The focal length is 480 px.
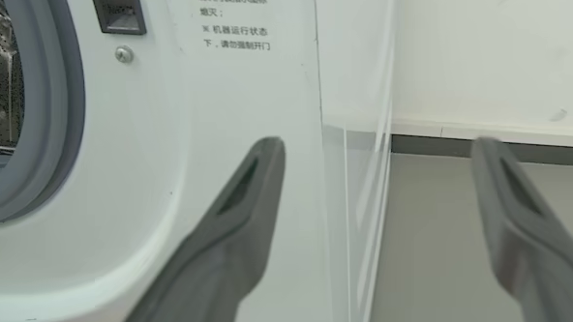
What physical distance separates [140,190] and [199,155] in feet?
0.243

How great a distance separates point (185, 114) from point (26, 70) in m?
0.096

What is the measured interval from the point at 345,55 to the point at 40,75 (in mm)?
162

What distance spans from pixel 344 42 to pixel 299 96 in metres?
0.045

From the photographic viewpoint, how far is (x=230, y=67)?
21.7 cm

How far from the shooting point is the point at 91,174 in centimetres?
31.7

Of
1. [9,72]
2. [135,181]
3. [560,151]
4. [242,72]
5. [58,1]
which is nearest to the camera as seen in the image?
[242,72]

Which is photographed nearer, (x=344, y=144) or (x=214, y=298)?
(x=214, y=298)

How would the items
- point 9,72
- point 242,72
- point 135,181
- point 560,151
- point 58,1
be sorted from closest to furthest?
point 242,72 < point 58,1 < point 135,181 < point 9,72 < point 560,151

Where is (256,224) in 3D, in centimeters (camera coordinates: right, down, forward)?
(-0.5, 1.1, 9.0)

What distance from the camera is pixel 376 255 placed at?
2.296 ft

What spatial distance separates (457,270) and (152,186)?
526mm

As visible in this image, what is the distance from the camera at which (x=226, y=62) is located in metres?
0.217

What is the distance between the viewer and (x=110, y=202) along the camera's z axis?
1.070ft

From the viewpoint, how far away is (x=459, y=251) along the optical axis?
717mm

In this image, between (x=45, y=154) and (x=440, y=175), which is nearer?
(x=45, y=154)

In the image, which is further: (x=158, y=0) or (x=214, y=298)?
(x=158, y=0)

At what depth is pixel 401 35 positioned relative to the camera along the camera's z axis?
2.626 ft

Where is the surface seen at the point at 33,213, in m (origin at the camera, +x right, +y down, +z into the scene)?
(-0.168, 0.034, 0.355)

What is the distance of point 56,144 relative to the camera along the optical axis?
0.994 feet

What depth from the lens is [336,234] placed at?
29.0cm

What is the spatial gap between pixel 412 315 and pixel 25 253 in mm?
459

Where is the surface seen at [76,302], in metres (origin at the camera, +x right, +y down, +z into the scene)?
(-0.148, 0.100, 0.379)
